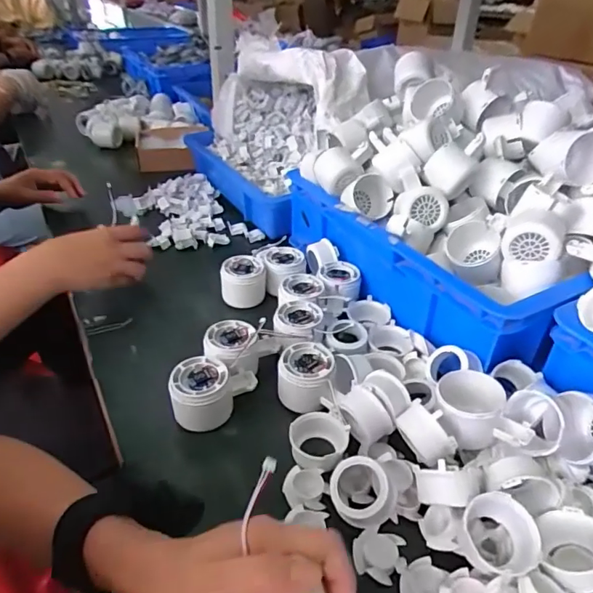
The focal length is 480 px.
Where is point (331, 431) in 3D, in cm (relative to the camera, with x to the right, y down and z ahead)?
(3.4, 13.2, 47.2)

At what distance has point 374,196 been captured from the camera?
2.089 feet

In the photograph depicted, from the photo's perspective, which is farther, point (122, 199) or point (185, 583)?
point (122, 199)

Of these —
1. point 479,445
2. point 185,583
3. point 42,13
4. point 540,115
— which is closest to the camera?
point 185,583

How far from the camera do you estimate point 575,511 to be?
0.367m

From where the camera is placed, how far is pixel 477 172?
1.988 ft

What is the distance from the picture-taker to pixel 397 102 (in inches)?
28.22

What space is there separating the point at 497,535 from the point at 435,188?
37.8 cm

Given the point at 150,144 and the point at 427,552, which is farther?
the point at 150,144

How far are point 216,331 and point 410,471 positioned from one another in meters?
0.239

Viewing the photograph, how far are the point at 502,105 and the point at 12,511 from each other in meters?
0.678

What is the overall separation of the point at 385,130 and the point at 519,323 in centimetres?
34.2

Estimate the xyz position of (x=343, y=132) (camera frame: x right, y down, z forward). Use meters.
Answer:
(0.068, -0.238, 0.703)

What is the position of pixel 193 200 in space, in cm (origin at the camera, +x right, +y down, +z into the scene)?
(-18.4, -17.2, 86.5)

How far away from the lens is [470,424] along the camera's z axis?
0.412m

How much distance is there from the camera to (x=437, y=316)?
1.715 feet

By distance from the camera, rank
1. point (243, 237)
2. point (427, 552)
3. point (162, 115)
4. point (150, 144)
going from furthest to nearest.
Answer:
point (162, 115)
point (150, 144)
point (243, 237)
point (427, 552)

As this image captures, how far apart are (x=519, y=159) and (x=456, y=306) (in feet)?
0.849

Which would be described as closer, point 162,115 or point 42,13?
point 162,115

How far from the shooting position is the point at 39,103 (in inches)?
48.12

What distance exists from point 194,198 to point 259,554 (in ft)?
2.334

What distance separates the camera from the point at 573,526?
36.6cm

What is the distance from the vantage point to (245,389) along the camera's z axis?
1.592ft
